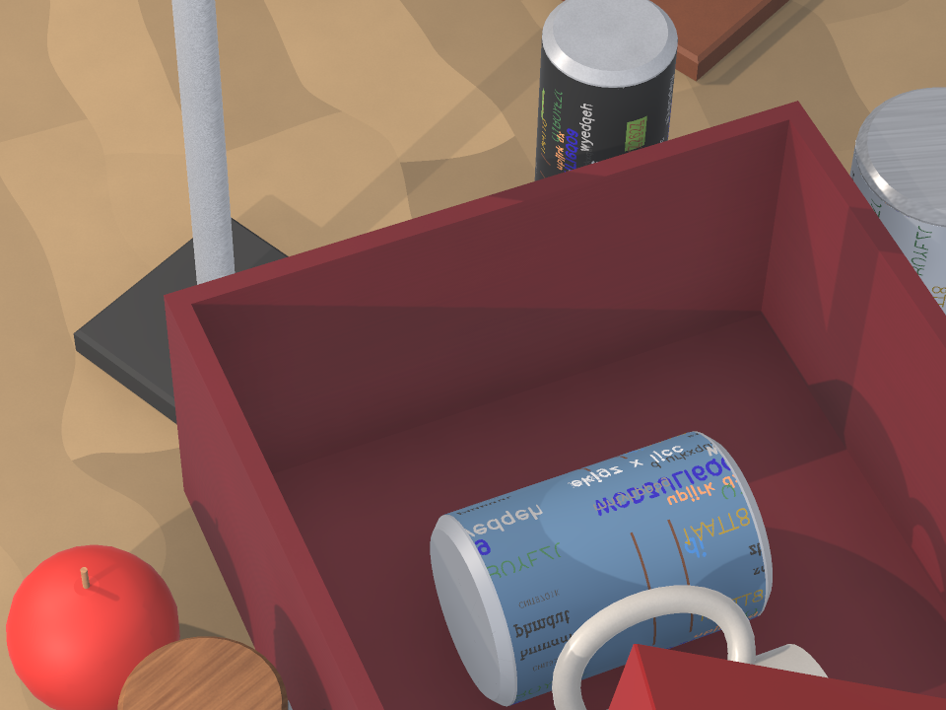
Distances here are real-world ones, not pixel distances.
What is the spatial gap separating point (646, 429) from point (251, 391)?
16.8 cm

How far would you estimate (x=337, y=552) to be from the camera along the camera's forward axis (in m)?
1.113

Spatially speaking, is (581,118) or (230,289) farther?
(581,118)

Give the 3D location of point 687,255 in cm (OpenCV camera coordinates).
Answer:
(8.6, -4.0, 114.2)

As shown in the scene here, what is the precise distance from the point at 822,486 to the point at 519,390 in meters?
0.128

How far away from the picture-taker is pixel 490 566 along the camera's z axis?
102.1 centimetres

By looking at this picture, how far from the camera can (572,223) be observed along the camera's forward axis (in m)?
1.095

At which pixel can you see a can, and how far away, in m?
[596,559], 1.028 m

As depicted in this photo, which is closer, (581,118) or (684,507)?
(684,507)

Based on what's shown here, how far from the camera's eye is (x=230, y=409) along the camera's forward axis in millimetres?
1009

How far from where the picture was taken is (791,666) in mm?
1003

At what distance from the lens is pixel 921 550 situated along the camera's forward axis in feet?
3.637

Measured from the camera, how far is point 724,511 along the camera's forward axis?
41.01 inches

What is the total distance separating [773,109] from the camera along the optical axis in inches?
43.53

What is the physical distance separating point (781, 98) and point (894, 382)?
0.231 m

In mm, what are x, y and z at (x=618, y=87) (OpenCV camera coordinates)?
(56, -103, 1099)

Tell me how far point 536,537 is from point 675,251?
0.162m

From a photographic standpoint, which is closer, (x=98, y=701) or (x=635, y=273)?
(x=98, y=701)
